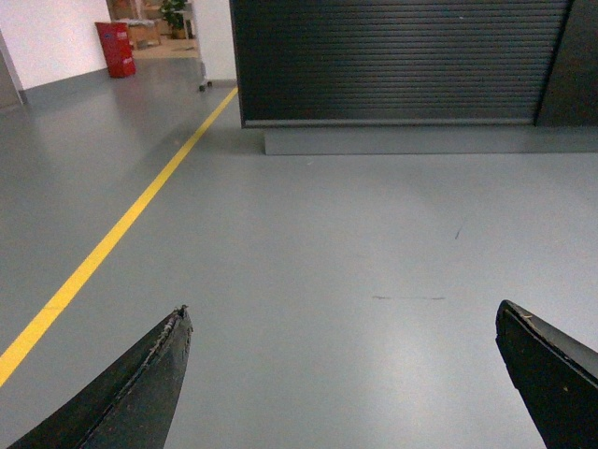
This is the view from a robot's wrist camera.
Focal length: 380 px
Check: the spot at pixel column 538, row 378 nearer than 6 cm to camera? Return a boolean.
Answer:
False
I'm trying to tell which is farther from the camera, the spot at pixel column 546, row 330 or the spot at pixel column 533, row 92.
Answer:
The spot at pixel column 533, row 92 is more distant.
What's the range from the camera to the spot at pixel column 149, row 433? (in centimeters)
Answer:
The camera is 8 cm from the spot at pixel column 149, row 433.
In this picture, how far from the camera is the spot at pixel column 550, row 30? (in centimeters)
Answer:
Close to 155 cm.
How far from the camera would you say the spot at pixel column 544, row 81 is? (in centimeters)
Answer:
Somewhere near 165 cm.
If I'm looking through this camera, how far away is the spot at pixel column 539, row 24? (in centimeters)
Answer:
The camera is 154 cm from the spot at pixel column 539, row 24.
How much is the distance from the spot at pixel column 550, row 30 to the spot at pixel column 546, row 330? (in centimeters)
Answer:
I'd say 196 cm.
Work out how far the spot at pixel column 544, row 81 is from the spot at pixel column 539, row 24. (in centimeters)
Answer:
Estimated: 24 cm.
